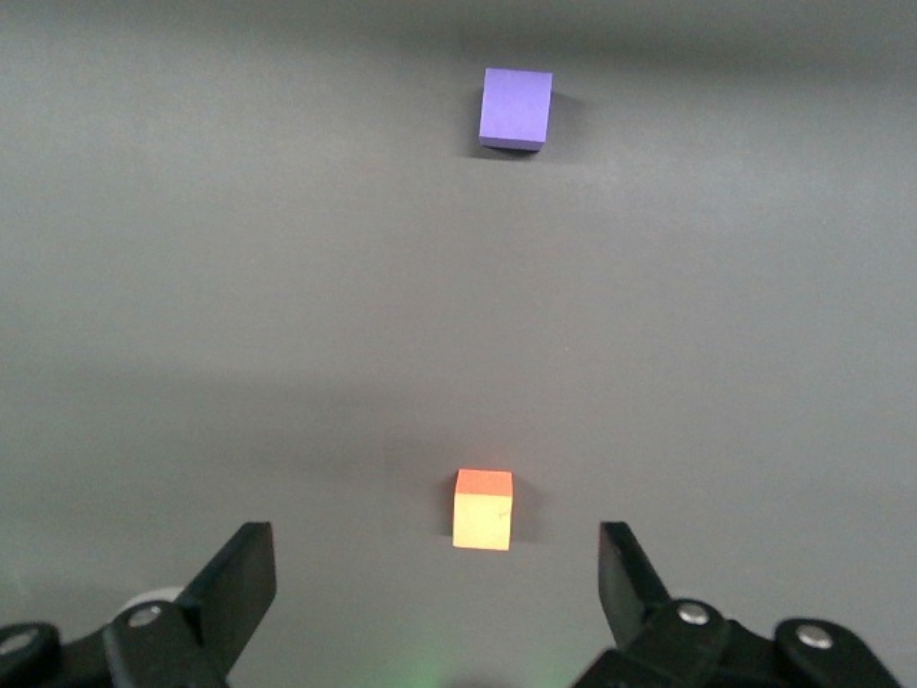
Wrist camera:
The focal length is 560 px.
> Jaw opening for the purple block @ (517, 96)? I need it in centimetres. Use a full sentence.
For the purple block @ (517, 96), the width is 6.0 centimetres.
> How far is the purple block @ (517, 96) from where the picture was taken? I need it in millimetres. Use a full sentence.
The purple block @ (517, 96) lies at roughly 499 millimetres from the camera.
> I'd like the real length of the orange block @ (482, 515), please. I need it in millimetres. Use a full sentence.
At its longest, the orange block @ (482, 515) measures roughly 82 millimetres.
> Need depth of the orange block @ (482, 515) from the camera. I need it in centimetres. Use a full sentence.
The camera is separated from the orange block @ (482, 515) by 57.9 centimetres.
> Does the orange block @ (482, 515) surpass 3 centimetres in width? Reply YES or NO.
YES.
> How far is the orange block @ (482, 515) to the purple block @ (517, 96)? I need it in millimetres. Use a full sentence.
The purple block @ (517, 96) lies at a distance from the orange block @ (482, 515) of about 411 millimetres.
